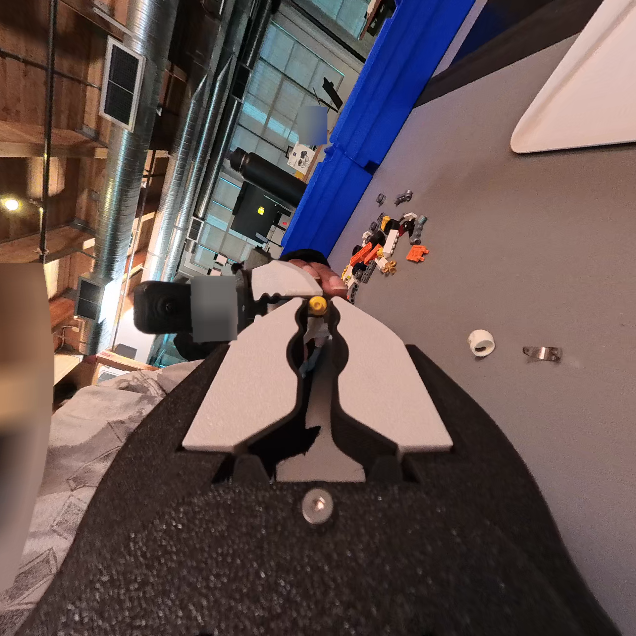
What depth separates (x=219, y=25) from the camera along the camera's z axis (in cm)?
425.2

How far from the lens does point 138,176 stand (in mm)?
3337

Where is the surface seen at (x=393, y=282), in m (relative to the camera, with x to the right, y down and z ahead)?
(0.085, -0.040, 0.300)

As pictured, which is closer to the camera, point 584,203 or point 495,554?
point 495,554

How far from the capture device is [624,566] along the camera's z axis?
0.09m

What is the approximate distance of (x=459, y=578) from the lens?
1.62 inches

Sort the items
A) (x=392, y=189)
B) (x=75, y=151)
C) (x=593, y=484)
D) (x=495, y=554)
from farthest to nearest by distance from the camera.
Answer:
(x=75, y=151) → (x=392, y=189) → (x=593, y=484) → (x=495, y=554)

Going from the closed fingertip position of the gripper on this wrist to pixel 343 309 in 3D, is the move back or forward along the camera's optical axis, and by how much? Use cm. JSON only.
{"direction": "back", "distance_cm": 2.9}

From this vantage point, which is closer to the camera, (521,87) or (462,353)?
(462,353)

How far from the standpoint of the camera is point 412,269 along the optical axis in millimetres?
274

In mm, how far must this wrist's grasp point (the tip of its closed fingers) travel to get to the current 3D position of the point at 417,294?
141

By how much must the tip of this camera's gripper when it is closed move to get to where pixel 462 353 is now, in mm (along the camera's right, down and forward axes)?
(96, 32, 33)

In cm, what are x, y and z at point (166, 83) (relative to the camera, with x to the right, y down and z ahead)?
(-240.0, -371.9, 423.5)

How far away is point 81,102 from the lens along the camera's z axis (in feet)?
10.47

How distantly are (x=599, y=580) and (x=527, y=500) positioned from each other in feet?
0.27

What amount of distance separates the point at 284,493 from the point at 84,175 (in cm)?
519.5

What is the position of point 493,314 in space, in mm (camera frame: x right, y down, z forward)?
(111, -2, 168)

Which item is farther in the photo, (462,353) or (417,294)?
(417,294)

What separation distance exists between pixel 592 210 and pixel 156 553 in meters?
0.22

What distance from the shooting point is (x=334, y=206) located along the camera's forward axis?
574 millimetres

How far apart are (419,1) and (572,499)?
64.0cm

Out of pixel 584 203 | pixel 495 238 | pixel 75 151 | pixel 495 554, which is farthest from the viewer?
pixel 75 151

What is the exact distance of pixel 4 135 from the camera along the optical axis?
2287mm

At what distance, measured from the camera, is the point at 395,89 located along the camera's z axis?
0.47 metres

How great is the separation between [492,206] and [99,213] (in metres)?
4.48

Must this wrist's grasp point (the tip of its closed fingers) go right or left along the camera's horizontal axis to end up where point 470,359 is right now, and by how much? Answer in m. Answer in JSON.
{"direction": "right", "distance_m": 0.097}

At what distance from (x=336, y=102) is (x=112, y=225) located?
312.9 cm
